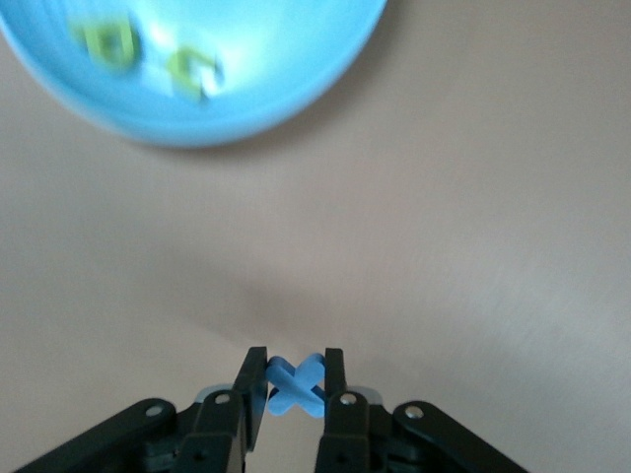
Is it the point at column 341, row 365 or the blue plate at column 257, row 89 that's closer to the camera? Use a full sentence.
Between the blue plate at column 257, row 89 and the point at column 341, row 365, the nearer to the camera turns out to be the point at column 341, row 365.
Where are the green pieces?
in the blue dish
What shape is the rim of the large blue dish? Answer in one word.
round
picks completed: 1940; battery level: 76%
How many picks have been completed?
1940 picks have been completed.
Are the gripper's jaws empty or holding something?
holding something
